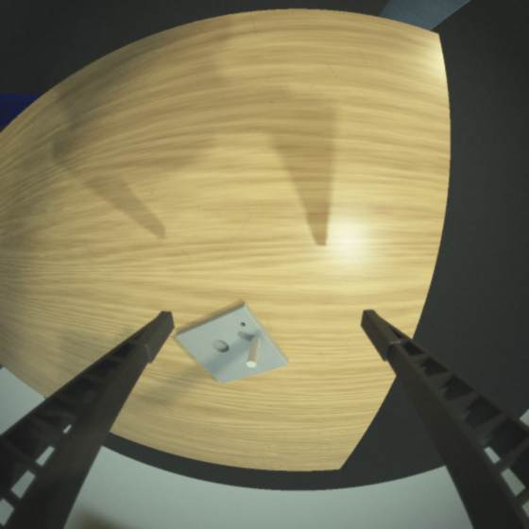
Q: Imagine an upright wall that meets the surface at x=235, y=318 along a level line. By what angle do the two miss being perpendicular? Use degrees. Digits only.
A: 1
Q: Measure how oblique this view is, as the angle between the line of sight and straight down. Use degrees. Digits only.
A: 25
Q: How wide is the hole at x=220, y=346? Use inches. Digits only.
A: 0.6
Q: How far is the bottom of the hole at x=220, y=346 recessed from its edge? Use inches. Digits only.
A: 0.2
